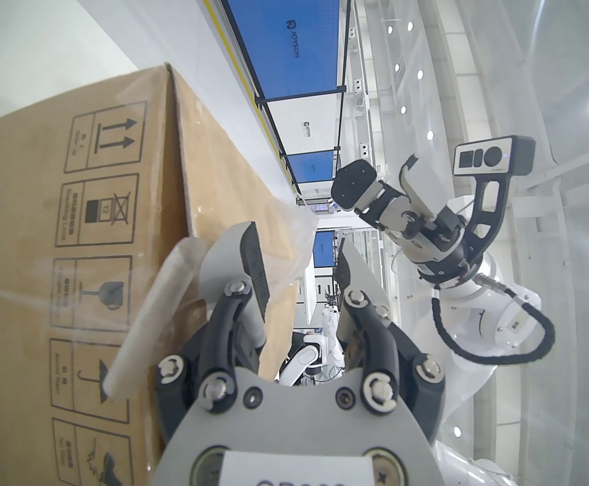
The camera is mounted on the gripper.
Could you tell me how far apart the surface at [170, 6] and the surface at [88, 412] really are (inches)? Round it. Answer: Roughly 77 in.
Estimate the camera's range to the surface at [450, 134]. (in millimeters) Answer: Roughly 7076 mm.
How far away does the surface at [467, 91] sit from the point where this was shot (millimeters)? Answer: Roughly 6400 mm.
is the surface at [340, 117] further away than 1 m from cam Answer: Yes.
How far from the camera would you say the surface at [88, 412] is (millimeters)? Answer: Roughly 86 mm.
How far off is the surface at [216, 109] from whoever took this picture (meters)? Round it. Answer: Roughly 1.77 m.
